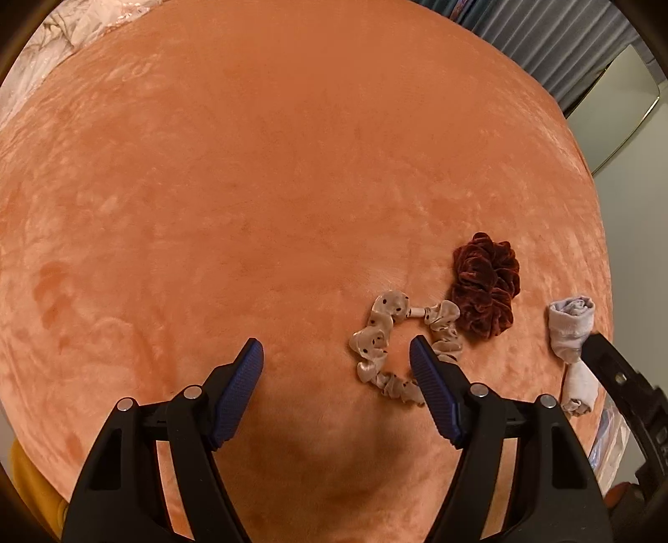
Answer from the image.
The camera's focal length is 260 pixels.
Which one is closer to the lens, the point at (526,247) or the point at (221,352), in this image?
point at (221,352)
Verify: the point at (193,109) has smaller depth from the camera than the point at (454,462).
no
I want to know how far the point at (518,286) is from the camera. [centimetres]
17.5
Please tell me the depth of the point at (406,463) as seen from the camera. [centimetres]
13.0
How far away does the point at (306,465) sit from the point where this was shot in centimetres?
11.8
